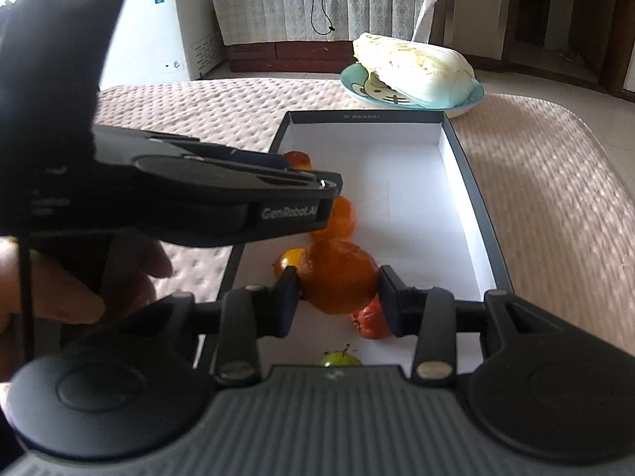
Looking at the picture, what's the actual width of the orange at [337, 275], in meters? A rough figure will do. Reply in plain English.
I'd say 0.03 meters.
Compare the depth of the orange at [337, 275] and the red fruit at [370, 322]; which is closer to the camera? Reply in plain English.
The orange is closer.
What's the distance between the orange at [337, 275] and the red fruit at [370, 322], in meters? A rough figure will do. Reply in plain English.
approx 0.07 meters
